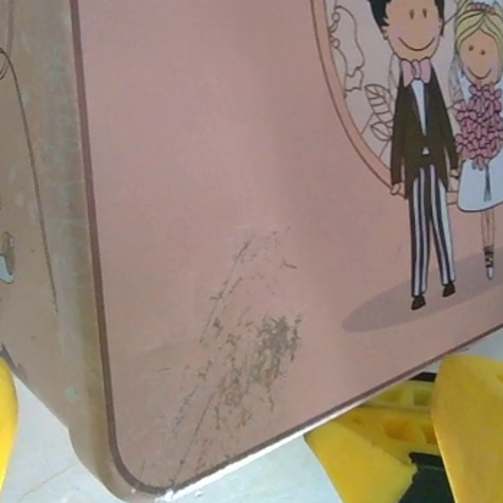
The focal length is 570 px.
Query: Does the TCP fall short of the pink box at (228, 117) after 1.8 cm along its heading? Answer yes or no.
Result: Yes
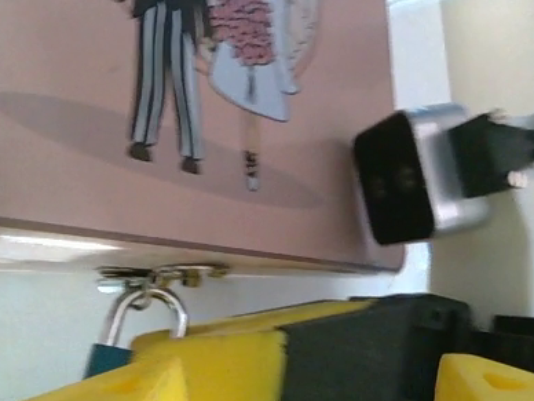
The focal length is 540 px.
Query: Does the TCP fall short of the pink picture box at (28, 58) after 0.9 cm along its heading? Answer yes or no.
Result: Yes
